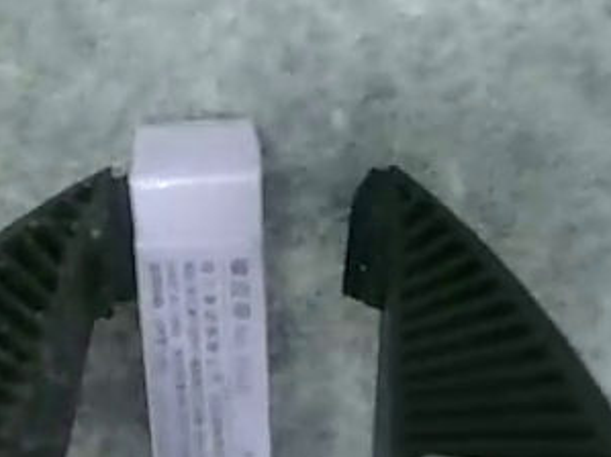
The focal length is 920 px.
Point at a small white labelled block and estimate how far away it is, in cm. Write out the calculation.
Position in the image: (207, 337)
Edge pixels: (141, 339), (266, 334)
Apparent span = sqrt((266 - 141)^2 + (339 - 334)^2) = 125 px
Real span: about 1.6 cm
Distance = focal length * real span / apparent span = 920 * 1.6 / 125 = 11.8 cm
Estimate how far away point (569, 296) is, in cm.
12.7
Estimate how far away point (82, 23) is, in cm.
11.3
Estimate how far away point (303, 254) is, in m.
0.124
